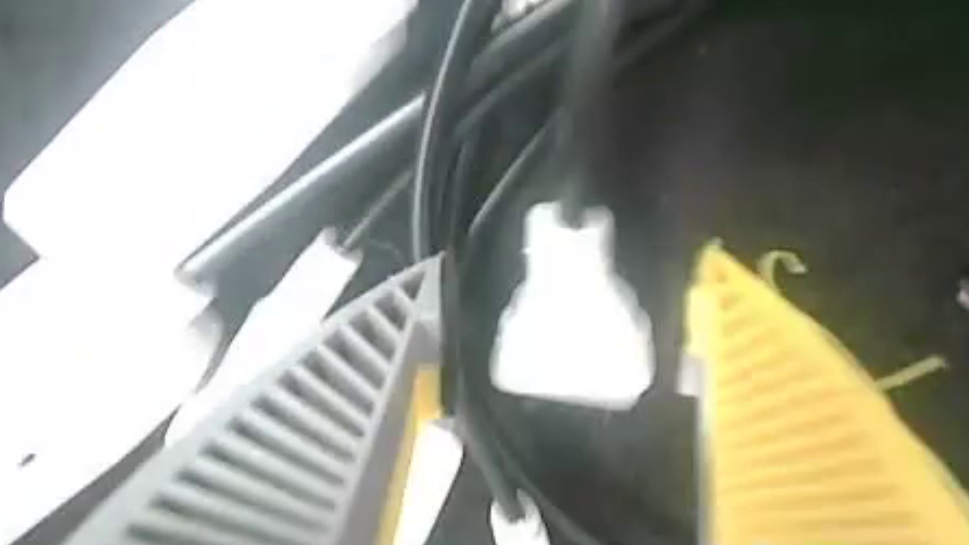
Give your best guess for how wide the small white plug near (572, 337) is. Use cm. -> Approx. 2.0 centimetres.
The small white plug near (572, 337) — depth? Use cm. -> Approx. 13.8 centimetres.
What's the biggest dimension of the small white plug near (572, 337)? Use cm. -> Approx. 2.9 centimetres.
